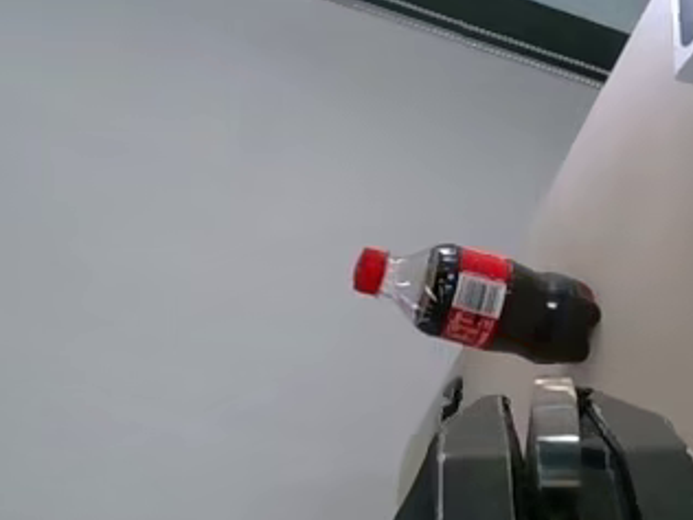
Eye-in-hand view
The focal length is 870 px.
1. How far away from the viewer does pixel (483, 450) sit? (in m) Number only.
0.077
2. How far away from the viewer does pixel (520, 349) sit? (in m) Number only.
0.526
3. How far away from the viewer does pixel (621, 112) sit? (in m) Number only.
0.582
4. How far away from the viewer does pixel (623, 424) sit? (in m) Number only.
0.079
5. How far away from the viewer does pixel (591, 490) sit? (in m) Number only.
0.071
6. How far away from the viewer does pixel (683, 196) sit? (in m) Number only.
0.453
